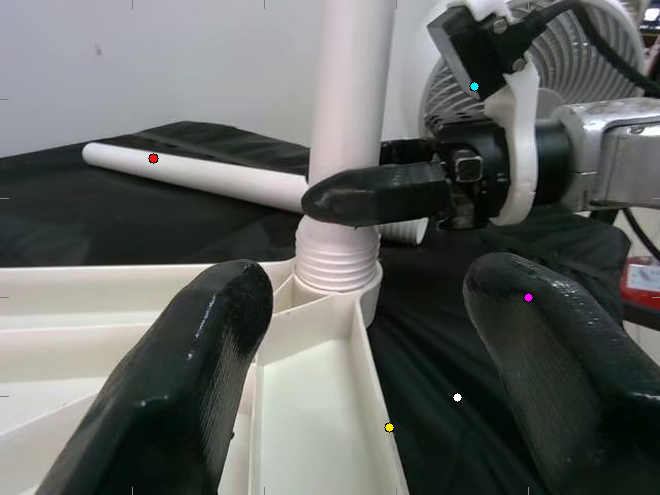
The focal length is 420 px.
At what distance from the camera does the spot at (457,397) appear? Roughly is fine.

The spot at (457,397) sits about 199mm away.

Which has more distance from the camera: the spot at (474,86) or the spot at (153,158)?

The spot at (153,158) lies farther out.

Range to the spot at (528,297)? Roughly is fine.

76mm or so.

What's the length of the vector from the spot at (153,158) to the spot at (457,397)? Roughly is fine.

Around 340mm, point to point.

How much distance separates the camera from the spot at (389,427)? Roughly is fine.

161mm.

